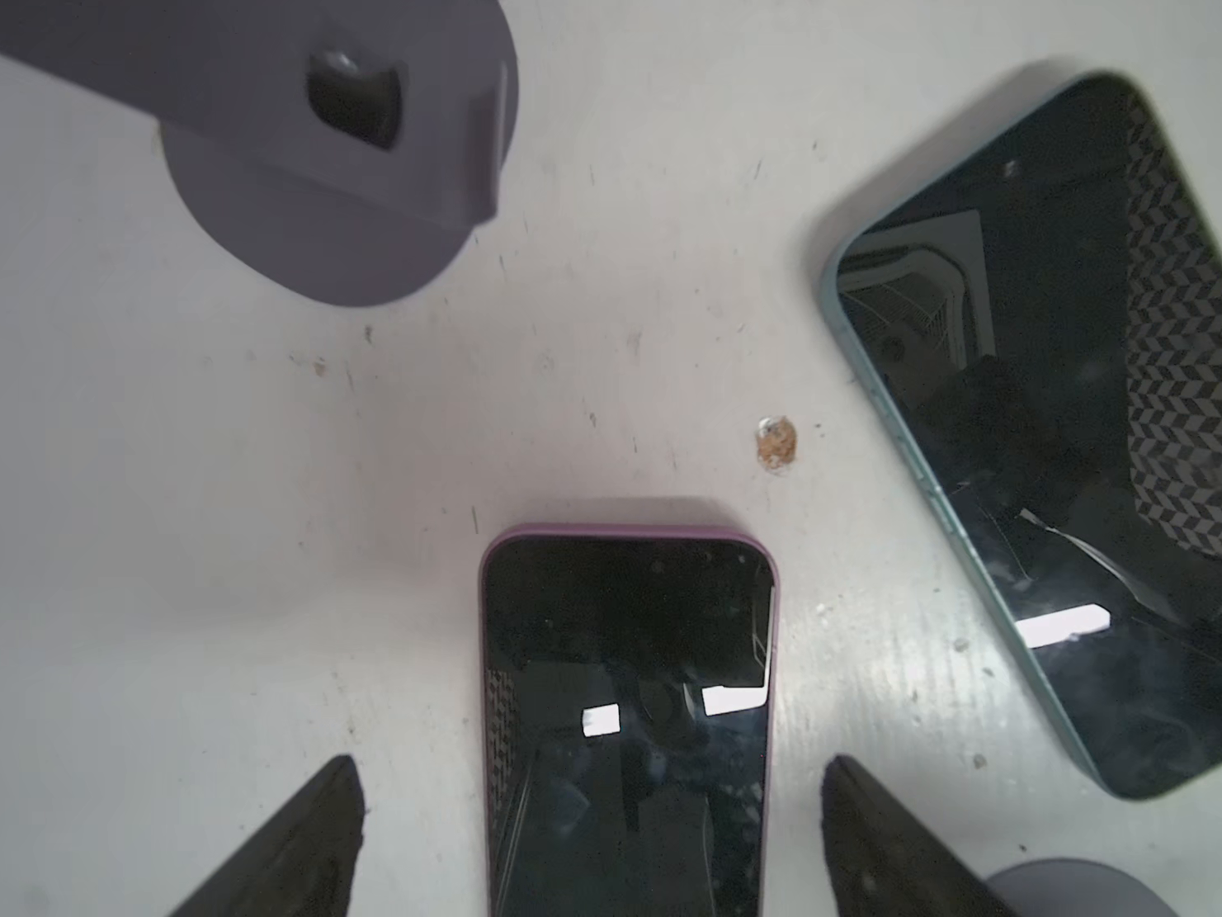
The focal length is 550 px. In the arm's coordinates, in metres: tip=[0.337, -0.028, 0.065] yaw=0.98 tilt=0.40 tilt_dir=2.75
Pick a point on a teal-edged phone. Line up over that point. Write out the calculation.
Teal-edged phone: at (1101, 441)
Spot straight below the gripper: (591, 668)
Offset right in the picture ~ 0.118 m
Offset up in the picture ~ 0.054 m
Picture right, in the arm's axes = (cos(yaw), sin(yaw)) = (cos(0.98), sin(0.98)) = (0.557, 0.830)
Picture up, in the arm's axes = (-sin(yaw), cos(yaw)) = (-0.830, 0.557)
Move = offset right * picture right + offset up * picture up = 0.118 * (0.557, 0.830) + 0.054 * (-0.830, 0.557) = (0.021, 0.128) m
Goal = tip + move = (0.337, -0.028) + (0.021, 0.128) = (0.358, 0.100) m
Distance to move = sqrt(0.021**2 + 0.128**2) = 0.130 m
Lined up before moving (within 0.02 m)? 0.130 >= 0.02, so no
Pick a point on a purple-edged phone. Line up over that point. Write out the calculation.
Purple-edged phone: at (629, 699)
Spot straight below the gripper: (591, 668)
Offset right in the picture ~ 0.010 m
Offset up in the picture ~ -0.008 m
Picture right, in the arm's axes = (cos(yaw), sin(yaw)) = (cos(0.98), sin(0.98)) = (0.557, 0.830)
Picture up, in the arm's axes = (-sin(yaw), cos(yaw)) = (-0.830, 0.557)
Move = offset right * picture right + offset up * picture up = 0.010 * (0.557, 0.830) + (-0.008) * (-0.830, 0.557) = (0.012, 0.004) m
Goal = tip + move = (0.337, -0.028) + (0.012, 0.004) = (0.349, -0.024) m
Distance to move = sqrt(0.012**2 + 0.004**2) = 0.013 m
Lined up before moving (within 0.02 m)? 0.013 < 0.02, so yes
